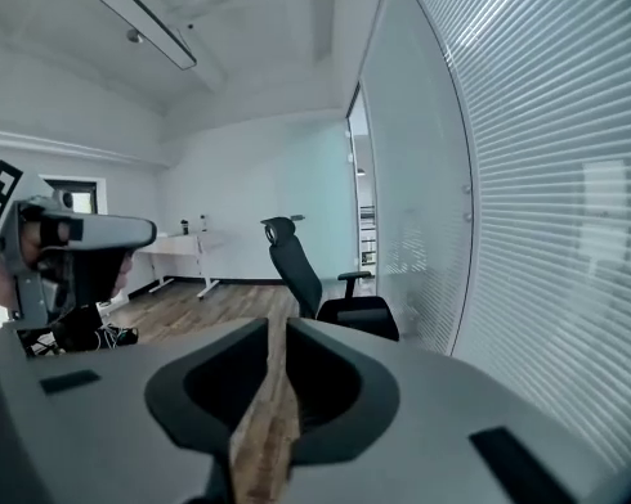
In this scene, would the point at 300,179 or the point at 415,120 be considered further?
the point at 300,179

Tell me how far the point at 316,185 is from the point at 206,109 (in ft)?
7.707

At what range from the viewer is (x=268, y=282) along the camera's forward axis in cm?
302.2

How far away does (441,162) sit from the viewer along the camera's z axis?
747 millimetres

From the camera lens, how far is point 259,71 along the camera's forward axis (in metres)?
2.268

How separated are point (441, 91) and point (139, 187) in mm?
3859

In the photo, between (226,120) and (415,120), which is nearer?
(415,120)

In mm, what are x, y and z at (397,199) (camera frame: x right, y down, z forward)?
(571, -345, 1280)

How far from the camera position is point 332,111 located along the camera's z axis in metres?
2.420

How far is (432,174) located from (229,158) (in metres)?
2.803

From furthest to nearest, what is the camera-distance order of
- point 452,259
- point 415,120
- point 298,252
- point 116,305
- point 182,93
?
point 182,93 → point 116,305 → point 298,252 → point 415,120 → point 452,259

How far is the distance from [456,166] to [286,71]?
125.01 inches

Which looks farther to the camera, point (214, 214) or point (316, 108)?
point (214, 214)

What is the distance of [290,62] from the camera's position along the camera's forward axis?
7.351 ft

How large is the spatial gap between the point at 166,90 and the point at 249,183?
2.345m

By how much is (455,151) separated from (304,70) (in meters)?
3.047

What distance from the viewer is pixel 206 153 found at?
2.575 m

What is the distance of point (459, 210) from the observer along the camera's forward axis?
27.33 inches

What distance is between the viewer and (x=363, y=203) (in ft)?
9.301

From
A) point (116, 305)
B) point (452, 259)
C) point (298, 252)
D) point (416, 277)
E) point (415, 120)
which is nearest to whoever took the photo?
point (452, 259)

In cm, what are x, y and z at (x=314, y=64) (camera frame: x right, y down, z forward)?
(11.4, -295.2, 225.9)

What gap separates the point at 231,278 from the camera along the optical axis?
3.017 meters

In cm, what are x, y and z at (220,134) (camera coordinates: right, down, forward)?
(-149.0, -189.1, 250.8)
